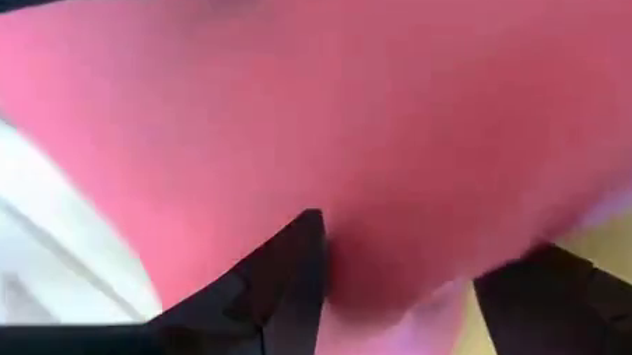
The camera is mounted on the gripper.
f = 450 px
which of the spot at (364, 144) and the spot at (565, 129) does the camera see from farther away the spot at (364, 144)
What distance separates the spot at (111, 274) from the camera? 19.3 centimeters
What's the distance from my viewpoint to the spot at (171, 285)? 16.8 centimeters
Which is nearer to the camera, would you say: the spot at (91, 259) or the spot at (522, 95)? the spot at (522, 95)
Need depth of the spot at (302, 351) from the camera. 8.1 centimeters
